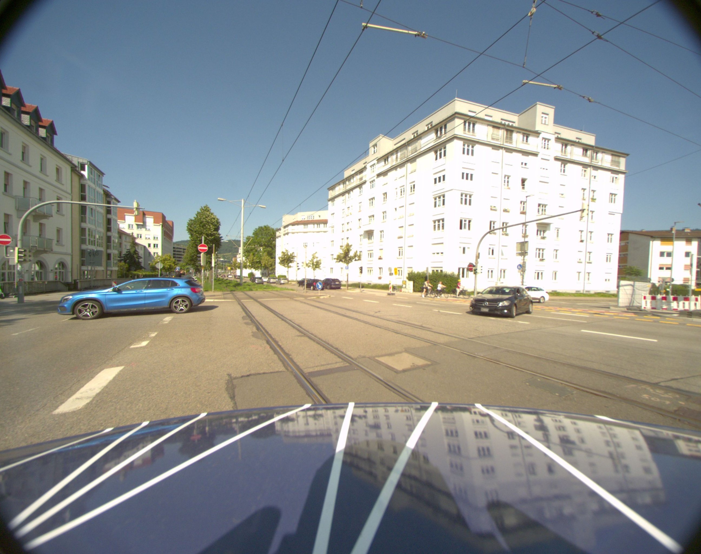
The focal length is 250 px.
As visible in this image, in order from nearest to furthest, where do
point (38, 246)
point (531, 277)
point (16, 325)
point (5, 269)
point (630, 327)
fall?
point (16, 325) < point (630, 327) < point (5, 269) < point (38, 246) < point (531, 277)

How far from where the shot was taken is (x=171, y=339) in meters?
6.51

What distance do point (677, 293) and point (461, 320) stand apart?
7135cm

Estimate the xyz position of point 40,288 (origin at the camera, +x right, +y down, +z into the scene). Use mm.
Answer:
(-24208, 648, 19154)

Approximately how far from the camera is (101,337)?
6.77 meters

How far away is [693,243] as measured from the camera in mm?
54361

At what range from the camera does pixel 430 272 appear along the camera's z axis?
97.7 feet

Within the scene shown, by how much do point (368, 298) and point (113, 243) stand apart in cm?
4424

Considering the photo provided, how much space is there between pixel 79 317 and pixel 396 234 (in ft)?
104

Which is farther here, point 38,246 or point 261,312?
point 38,246

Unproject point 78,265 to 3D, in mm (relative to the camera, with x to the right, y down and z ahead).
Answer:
(-34065, -1775, 30651)

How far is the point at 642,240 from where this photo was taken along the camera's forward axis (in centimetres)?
5711

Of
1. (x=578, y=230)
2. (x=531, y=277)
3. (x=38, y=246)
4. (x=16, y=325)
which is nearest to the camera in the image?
(x=16, y=325)

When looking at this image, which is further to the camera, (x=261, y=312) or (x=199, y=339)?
(x=261, y=312)

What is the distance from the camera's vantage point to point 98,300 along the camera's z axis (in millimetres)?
8750

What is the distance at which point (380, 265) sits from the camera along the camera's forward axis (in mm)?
38102

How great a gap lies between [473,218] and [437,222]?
152 inches

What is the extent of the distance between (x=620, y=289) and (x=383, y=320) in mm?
17852

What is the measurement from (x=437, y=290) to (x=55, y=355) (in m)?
23.5

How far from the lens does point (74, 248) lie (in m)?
29.8

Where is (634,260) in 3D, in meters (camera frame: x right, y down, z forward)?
(67.57, -4.49, 58.81)

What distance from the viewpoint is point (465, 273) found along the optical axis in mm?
28364
